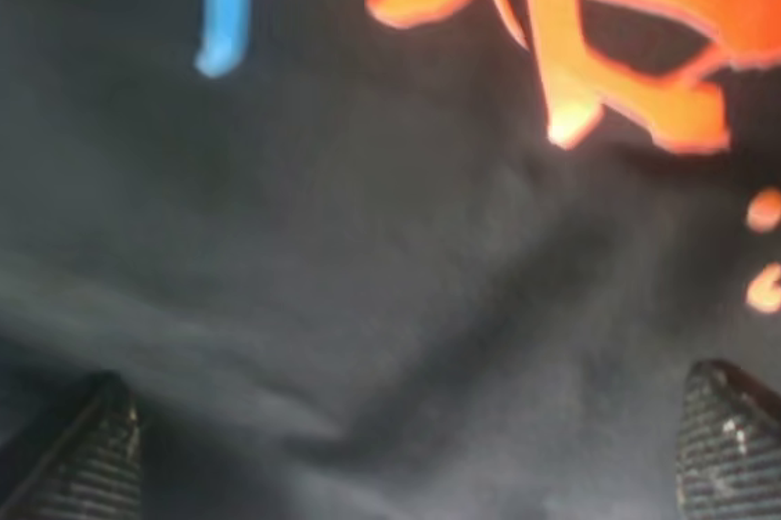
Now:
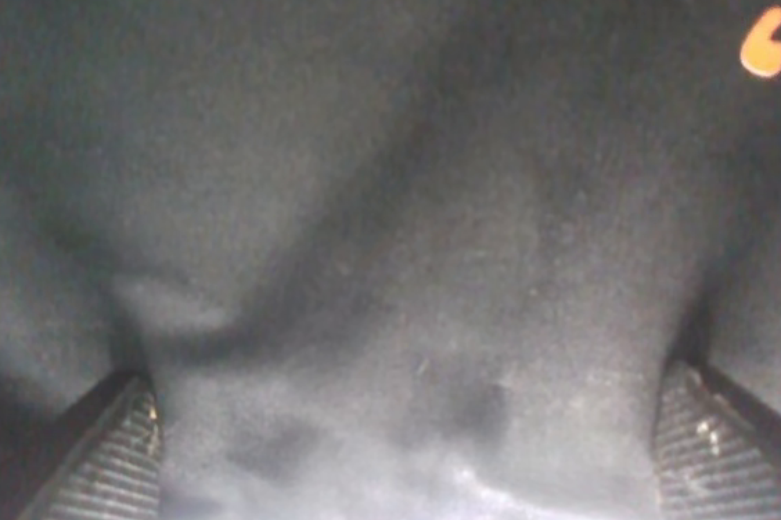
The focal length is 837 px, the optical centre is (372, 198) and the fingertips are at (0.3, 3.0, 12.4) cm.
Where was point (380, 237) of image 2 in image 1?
[461, 394]
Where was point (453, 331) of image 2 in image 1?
[512, 467]
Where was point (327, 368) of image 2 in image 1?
[413, 482]
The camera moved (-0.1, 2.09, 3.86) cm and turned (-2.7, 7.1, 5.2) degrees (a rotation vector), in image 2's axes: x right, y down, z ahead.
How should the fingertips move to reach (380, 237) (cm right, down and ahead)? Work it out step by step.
Same point in image 1: (461, 394)
Lens distortion: small
Without the rotation = (461, 394) rotated by (2.7, -7.1, -5.2) degrees = (372, 348)
Disparity in y = 348 - 237 = 111 px
Pixels from centre = 348 - 198 = 150 px
Depth = (focal length * move down - pixels from centre * move ahead) / disparity = (837 * 2.09 - 150 * 3.86) / 111 = (1749.33 - 579) / 111 = 1170.33 / 111 = 10.5 cm
Right of the camera = (x - centre x) * depth / focal length = (380 - 372) * 10.5 / 837 = 0.1 cm
Down from the camera = (y - centre y) * depth / focal length = (237 - 198) * 10.5 / 837 = 0.5 cm
From the fingertips = (right, down, depth) - fingertips = (0.1, 0.5, 10.5) - (0.3, 3.0, 12.4) = (-0.2, -2.5, -1.9) cm
Between the fingers? no
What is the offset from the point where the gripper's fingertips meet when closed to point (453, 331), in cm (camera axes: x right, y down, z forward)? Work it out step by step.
Same point in image 1: (512, 467)
Lens distortion: small
Without the rotation = (512, 467) rotated by (2.7, -7.1, -5.2) degrees = (427, 412)
Disparity in y = 412 - 331 = 81 px
Pixels from centre = 412 - 198 = 214 px
Depth = (focal length * move down - pixels from centre * move ahead) / disparity = (837 * 2.09 - 214 * 3.86) / 81 = (1749.33 - 826.04) / 81 = 923.29 / 81 = 11.4 cm
Right of the camera = (x - centre x) * depth / focal length = (453 - 372) * 11.4 / 837 = 1.1 cm
Down from the camera = (y - centre y) * depth / focal length = (331 - 198) * 11.4 / 837 = 1.8 cm
From the fingertips = (right, down, depth) - fingertips = (1.1, 1.8, 11.4) - (0.3, 3.0, 12.4) = (0.8, -1.2, -1.0) cm
Between the fingers? maybe
